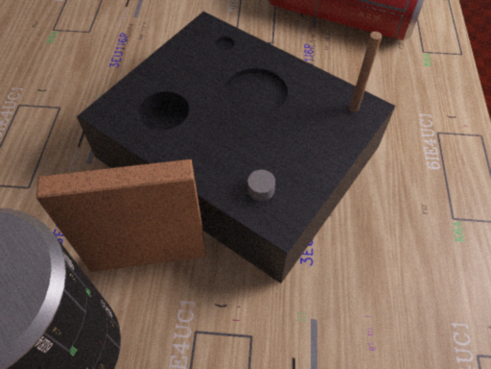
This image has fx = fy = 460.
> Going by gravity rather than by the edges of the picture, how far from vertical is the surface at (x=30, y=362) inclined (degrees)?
0
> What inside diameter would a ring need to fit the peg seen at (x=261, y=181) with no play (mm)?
16
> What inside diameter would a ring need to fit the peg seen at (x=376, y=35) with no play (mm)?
6
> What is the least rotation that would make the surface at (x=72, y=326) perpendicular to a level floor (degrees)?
0
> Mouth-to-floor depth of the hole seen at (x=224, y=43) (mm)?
4
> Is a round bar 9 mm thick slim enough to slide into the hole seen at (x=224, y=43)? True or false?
true
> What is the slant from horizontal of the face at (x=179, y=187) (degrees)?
90
